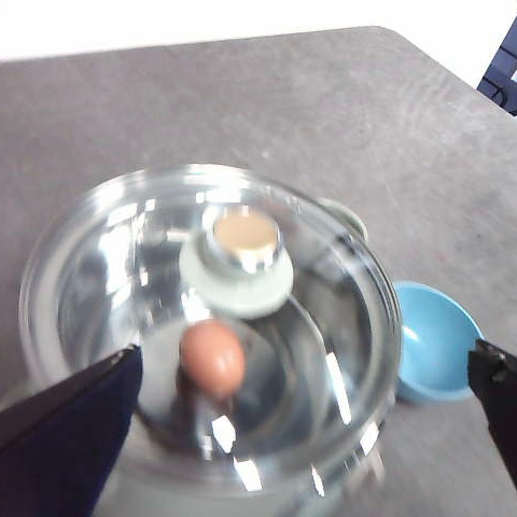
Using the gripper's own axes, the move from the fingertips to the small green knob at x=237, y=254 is 39 millimetres left, 21 millimetres down and 141 millimetres forward.
